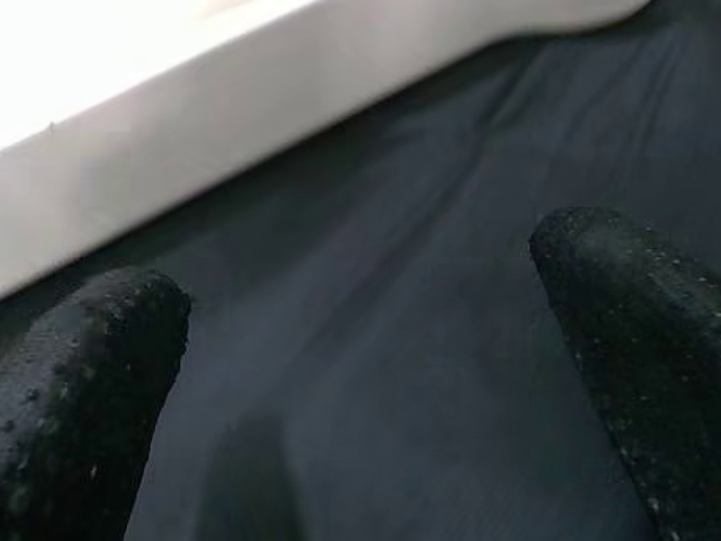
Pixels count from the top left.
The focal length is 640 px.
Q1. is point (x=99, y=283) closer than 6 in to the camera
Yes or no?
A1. yes

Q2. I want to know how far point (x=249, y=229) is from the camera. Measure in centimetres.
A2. The camera is 15.8 cm from point (x=249, y=229).

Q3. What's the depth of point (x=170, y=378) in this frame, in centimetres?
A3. I'd say 9.3 cm.

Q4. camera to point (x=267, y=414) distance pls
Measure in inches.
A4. It's about 4.8 in away.

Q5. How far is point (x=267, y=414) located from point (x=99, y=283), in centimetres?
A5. Somewhere around 5.0 cm.

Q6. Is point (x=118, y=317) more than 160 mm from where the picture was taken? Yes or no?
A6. no

